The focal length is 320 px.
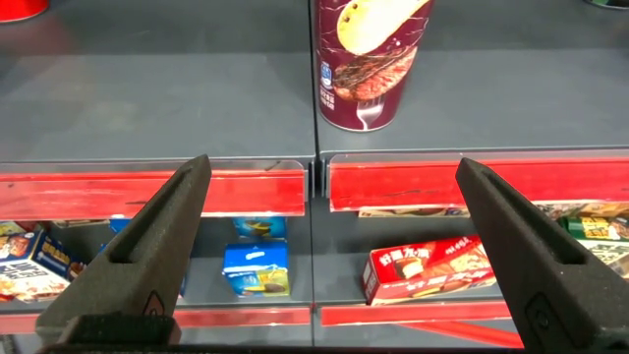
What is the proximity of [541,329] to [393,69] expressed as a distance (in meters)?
0.178

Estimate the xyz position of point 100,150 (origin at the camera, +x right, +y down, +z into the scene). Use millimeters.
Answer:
(-166, -20, 250)

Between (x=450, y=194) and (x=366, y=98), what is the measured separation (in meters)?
0.102

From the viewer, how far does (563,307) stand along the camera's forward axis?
7.1 centimetres

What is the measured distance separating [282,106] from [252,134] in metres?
0.040

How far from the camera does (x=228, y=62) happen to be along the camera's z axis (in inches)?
12.43

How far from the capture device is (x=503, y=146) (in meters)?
0.248

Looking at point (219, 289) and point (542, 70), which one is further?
point (219, 289)

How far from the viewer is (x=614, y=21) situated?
35.5 centimetres

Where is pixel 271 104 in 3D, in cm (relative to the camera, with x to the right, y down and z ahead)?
(-3.6, -6.2, 28.0)

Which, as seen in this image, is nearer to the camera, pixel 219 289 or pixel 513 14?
pixel 513 14

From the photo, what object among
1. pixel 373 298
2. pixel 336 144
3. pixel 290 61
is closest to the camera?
pixel 336 144

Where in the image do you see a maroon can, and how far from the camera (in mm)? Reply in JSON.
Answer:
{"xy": [369, 59], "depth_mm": 211}

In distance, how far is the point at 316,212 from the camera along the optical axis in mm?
674

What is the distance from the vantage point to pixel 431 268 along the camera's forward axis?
1.635ft

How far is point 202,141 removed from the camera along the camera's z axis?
25.5cm

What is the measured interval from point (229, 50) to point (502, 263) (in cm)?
31.4

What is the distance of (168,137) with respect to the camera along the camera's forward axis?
0.258m
